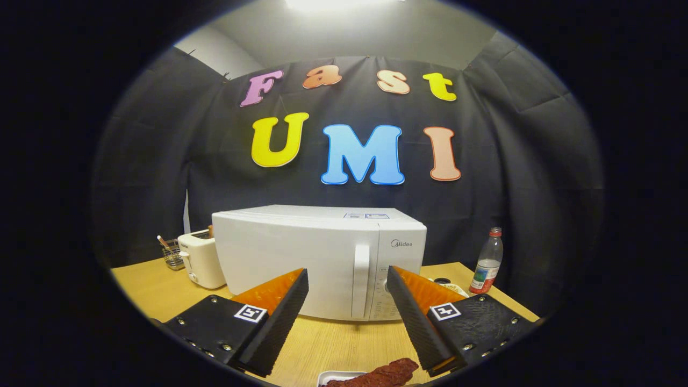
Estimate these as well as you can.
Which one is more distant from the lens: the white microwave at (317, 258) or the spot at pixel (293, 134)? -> spot at pixel (293, 134)
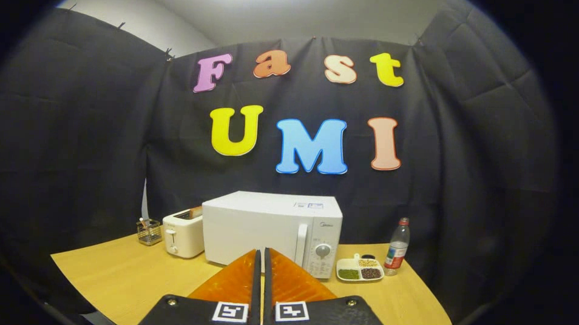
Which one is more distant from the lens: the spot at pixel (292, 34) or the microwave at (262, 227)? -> spot at pixel (292, 34)
